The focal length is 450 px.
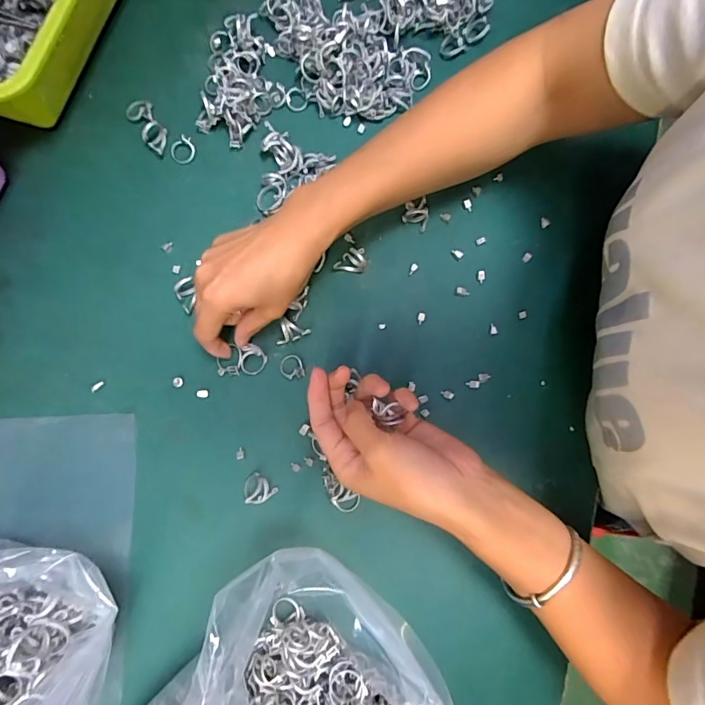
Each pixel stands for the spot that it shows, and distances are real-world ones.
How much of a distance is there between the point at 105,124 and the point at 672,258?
0.48m

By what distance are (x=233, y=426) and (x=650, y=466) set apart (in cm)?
29.0

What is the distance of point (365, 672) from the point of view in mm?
302

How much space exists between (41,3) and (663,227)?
22.05 inches

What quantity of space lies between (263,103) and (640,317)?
0.37m

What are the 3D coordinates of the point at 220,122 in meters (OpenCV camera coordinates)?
(-0.121, -0.211, 0.428)

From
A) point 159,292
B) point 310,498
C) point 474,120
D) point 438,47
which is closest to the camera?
point 474,120

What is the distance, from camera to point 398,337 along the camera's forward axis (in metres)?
0.38

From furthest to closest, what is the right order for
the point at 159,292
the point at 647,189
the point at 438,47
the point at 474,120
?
the point at 438,47 → the point at 159,292 → the point at 474,120 → the point at 647,189

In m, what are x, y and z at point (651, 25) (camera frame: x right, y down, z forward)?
(0.163, -0.177, 0.246)

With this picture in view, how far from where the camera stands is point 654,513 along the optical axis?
0.826ft

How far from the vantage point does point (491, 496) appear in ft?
0.86

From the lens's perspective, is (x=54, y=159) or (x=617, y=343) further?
(x=54, y=159)

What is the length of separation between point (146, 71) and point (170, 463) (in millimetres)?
366

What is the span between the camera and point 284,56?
0.45 m

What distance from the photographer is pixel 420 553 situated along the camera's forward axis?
347mm

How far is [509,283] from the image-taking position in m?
0.39

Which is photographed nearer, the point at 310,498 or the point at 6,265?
the point at 310,498

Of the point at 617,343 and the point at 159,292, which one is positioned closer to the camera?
the point at 617,343

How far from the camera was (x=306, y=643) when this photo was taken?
0.30 meters

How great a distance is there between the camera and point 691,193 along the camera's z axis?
0.742 feet

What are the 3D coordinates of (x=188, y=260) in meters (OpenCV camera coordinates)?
(-0.143, -0.079, 0.401)

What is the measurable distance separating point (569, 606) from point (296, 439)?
0.730 ft
